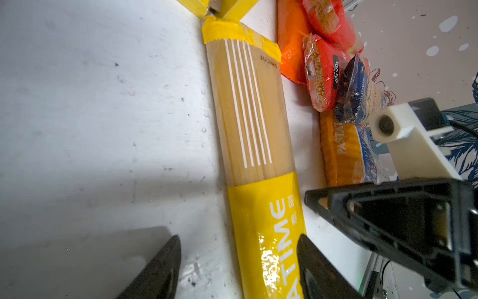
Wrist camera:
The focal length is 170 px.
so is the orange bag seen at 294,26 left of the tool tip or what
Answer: no
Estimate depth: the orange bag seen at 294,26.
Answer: 218 mm
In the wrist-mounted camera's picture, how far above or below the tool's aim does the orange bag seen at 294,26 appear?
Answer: up 119 mm
